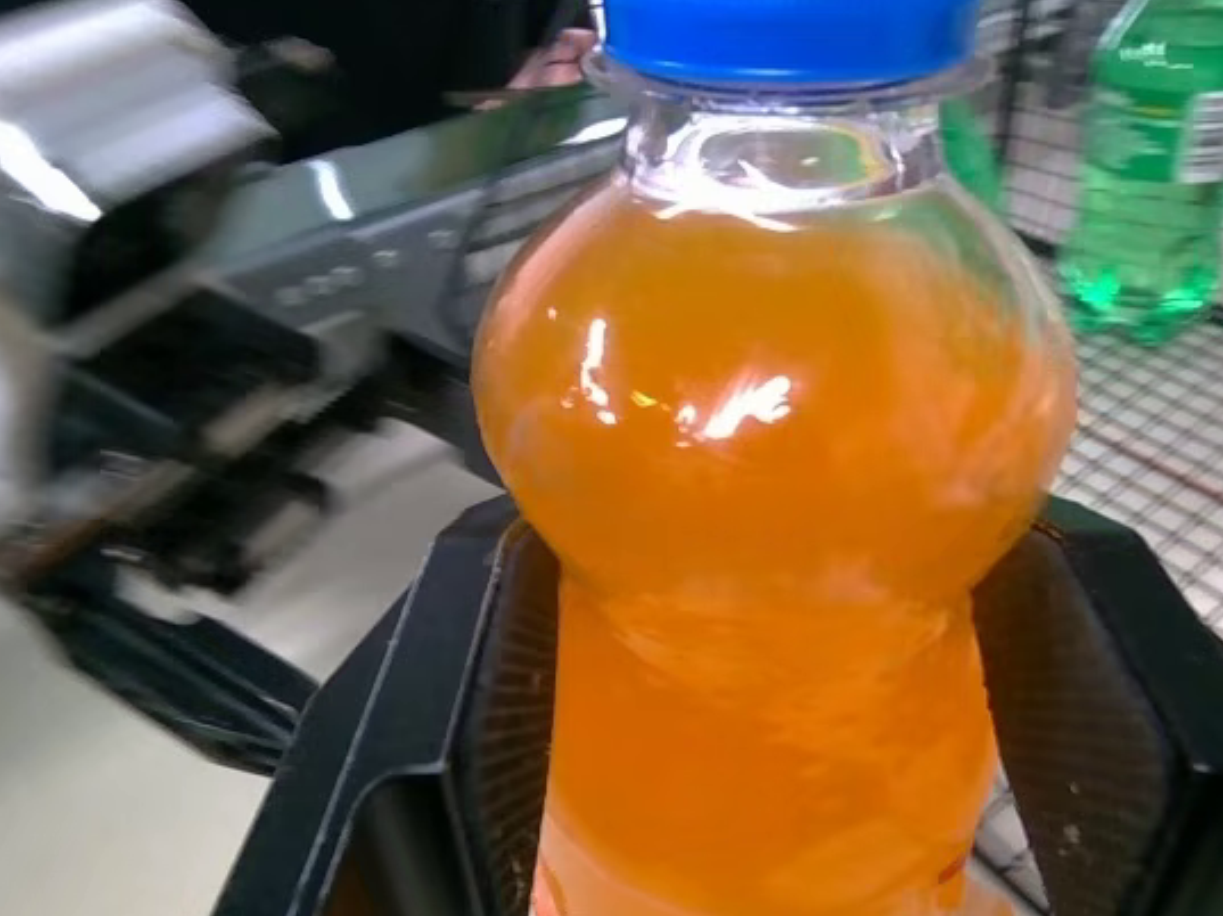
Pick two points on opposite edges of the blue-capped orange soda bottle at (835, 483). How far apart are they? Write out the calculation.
Actual span ≈ 4.8 cm
Endpoints: (506, 483), (1051, 483)
Span in the image = 1051 - 506 = 545 px
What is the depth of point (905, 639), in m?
0.082
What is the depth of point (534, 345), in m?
0.076
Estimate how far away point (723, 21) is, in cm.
6.0
